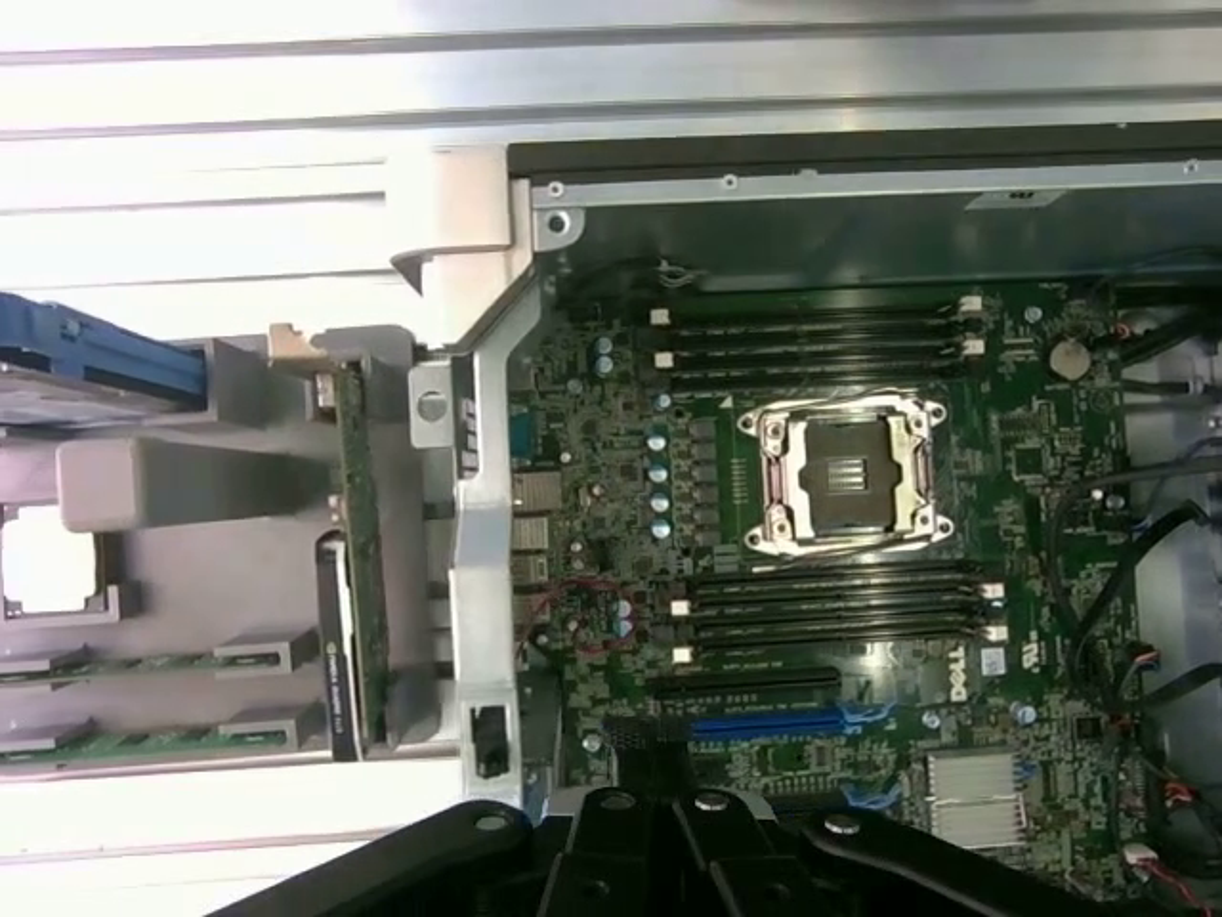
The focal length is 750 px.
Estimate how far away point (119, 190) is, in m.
0.379
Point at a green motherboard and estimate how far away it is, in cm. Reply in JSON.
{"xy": [871, 660], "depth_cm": 36.2}
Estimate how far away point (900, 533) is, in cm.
36.1
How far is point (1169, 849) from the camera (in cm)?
36.4
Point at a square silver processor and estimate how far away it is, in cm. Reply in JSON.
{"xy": [846, 463], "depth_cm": 36.1}
